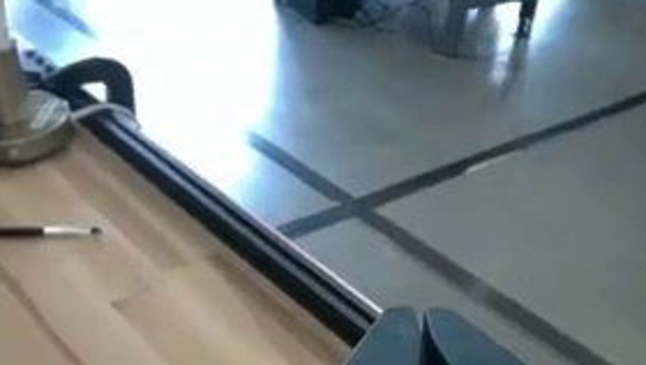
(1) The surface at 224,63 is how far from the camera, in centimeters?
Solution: 302.1 centimeters
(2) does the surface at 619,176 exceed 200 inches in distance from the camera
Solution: no
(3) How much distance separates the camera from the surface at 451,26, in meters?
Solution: 3.328 meters
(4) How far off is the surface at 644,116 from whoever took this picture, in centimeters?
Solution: 295.8 centimeters
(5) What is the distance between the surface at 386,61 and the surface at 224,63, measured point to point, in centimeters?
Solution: 68.2 centimeters
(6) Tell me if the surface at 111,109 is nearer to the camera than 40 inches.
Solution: yes
